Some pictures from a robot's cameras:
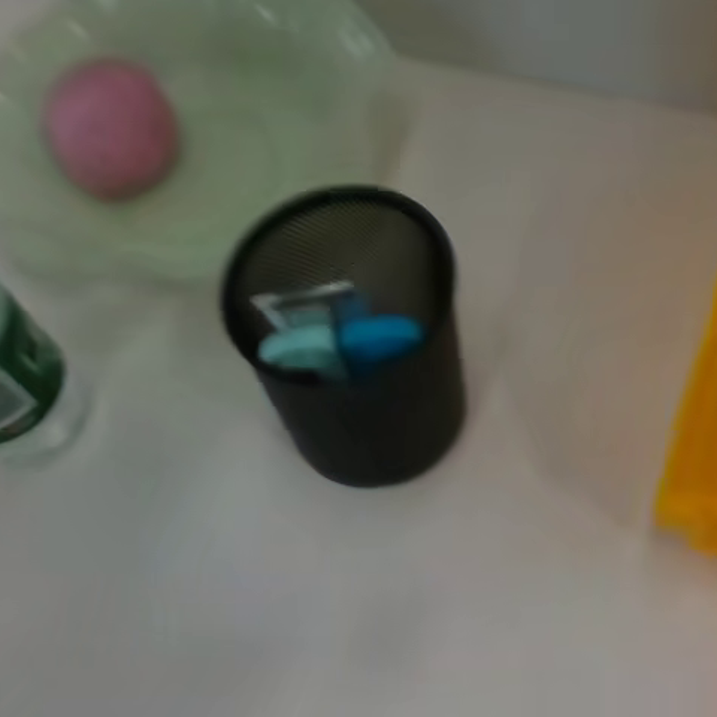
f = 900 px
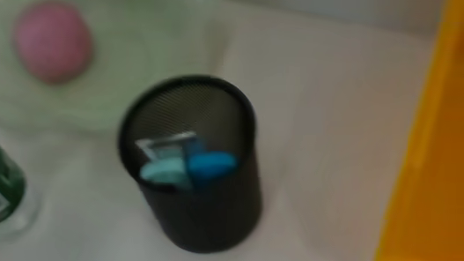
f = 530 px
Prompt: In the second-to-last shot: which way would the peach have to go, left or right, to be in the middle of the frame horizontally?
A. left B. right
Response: B

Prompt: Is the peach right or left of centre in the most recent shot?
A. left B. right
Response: A

